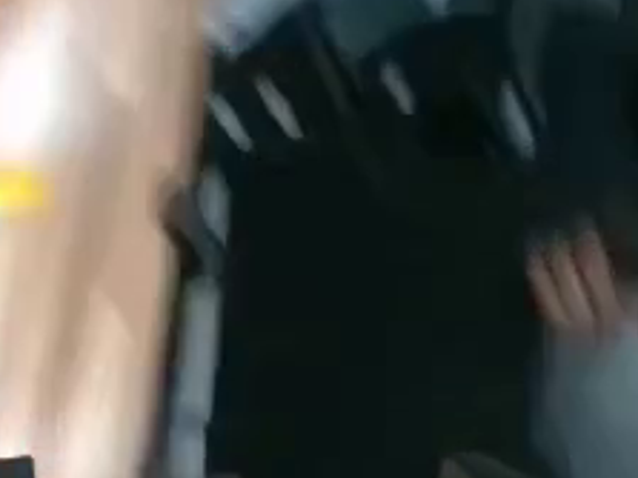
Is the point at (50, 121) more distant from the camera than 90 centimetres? nope
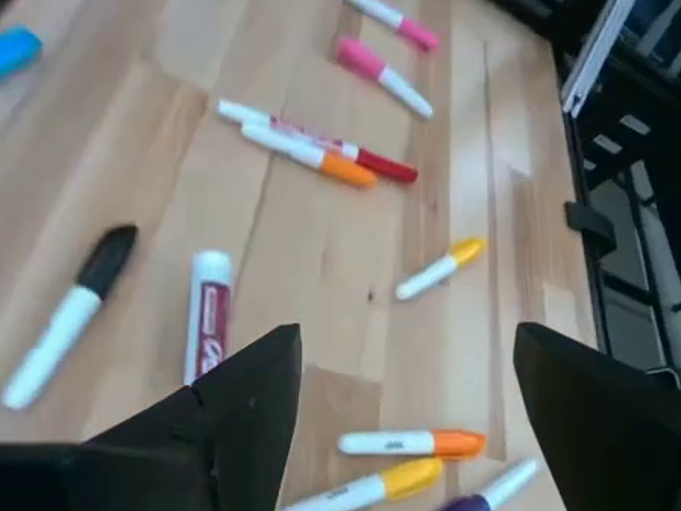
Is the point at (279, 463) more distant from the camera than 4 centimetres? yep
